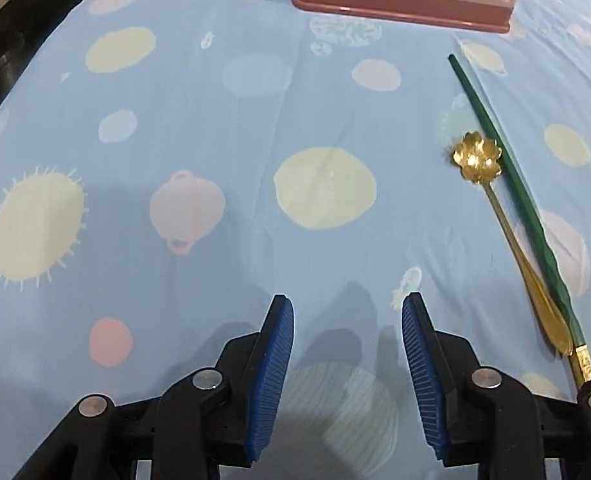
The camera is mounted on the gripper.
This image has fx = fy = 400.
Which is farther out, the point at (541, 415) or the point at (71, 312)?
point at (71, 312)
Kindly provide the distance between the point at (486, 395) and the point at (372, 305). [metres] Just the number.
0.081
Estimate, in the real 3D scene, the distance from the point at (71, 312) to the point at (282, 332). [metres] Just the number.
0.098
